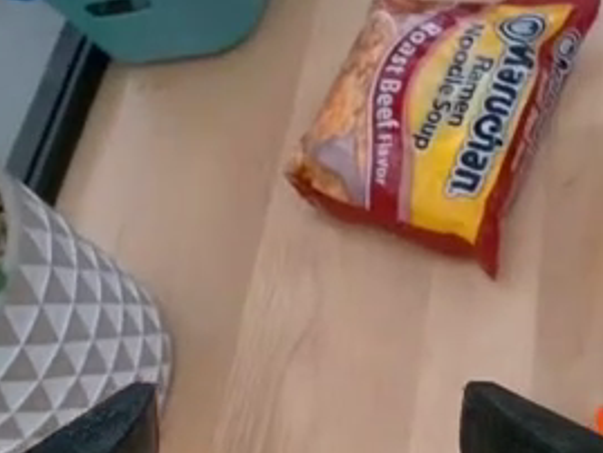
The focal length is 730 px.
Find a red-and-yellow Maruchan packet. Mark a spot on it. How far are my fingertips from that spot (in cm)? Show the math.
Where the fingertips would meet: pixel (321, 425), depth ≈ 11.0 cm
Red-and-yellow Maruchan packet: pixel (415, 146), depth ≈ 31.9 cm
Forward = object depth - fingertip depth = 31.9 - 11.0 = 20.9 cm
Right of the fingertips ≈ 6.1 cm
Down from the fingertips ≈ -8.6 cm
Total distance = √(forward² + right² + down²) = √(20.9² + 6.1² + (-8.6)²) = 23.4 cm
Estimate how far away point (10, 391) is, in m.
0.280
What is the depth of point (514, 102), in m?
0.315
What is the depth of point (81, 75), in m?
0.493
